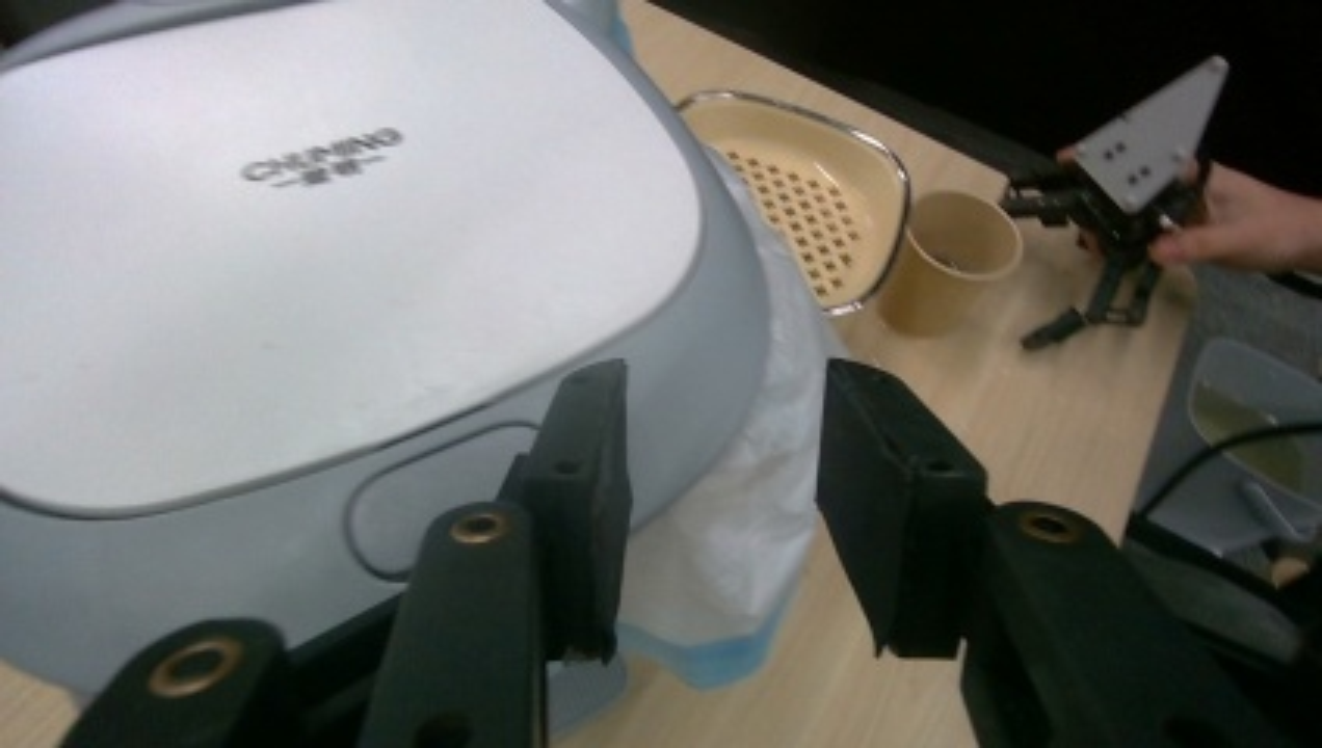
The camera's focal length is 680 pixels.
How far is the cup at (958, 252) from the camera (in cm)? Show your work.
Actual size ≈ 9.2 cm
Endpoints: (926, 335), (978, 202)
Size in pixels = sqrt((978 - 926)^2 + (335 - 202)^2) = 143 px
Depth = focal length * actual size / size in pixels = 680 * 9.2 / 143 = 43.7 cm
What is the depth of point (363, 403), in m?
0.14
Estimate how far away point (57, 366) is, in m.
0.13
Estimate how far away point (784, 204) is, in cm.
38.2
